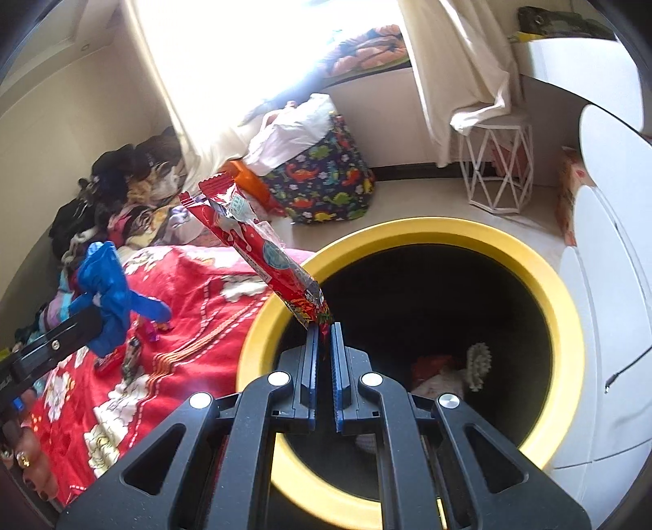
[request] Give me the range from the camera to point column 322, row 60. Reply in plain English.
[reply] Estimated at 1001 mm.
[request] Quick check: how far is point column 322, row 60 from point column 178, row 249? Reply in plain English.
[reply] ~1237 mm
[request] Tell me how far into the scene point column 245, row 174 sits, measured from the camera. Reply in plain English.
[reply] About 1494 mm.
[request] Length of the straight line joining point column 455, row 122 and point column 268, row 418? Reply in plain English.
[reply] 1066 mm or so.
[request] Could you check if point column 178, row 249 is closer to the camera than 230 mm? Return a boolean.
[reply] False
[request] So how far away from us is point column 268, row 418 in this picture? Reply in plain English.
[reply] The depth is 59 mm.
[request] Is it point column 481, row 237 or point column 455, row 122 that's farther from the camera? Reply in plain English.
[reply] Point column 455, row 122 is further away.
